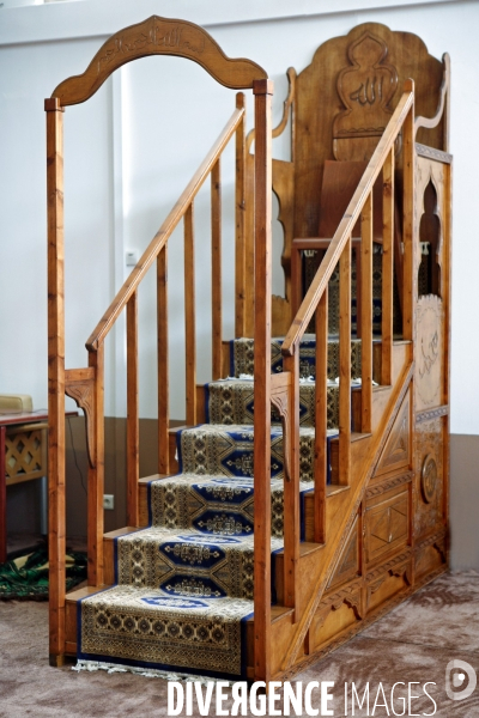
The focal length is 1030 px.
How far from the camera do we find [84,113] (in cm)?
618

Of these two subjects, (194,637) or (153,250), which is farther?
(153,250)

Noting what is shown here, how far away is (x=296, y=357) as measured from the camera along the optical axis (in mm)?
3770

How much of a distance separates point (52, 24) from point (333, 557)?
3.85 metres

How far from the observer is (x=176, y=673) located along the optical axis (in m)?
3.75

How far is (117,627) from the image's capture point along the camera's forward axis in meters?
3.84

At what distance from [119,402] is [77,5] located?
7.86 ft

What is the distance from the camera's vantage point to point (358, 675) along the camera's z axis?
3.80 metres

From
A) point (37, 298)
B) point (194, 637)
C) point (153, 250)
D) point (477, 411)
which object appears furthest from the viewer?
point (37, 298)

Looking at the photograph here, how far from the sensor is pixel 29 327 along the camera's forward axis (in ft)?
21.1

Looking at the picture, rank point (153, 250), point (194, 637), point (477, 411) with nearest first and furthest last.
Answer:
point (194, 637), point (153, 250), point (477, 411)

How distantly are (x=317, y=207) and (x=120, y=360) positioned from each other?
1.47m

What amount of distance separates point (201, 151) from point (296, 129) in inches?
22.4

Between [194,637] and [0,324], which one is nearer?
[194,637]

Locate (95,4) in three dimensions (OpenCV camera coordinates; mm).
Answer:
(-861, -2119, 6129)

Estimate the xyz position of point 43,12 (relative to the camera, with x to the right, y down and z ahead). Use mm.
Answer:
(-1195, -2116, 6270)

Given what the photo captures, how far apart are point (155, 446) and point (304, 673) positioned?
8.06 feet

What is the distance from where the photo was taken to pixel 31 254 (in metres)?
6.43

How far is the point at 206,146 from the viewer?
5930mm

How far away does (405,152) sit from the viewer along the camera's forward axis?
4852 mm

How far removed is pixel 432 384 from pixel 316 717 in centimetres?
227

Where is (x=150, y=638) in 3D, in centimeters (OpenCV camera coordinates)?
(-33, 103, 379)

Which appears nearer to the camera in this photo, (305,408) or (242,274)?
(305,408)
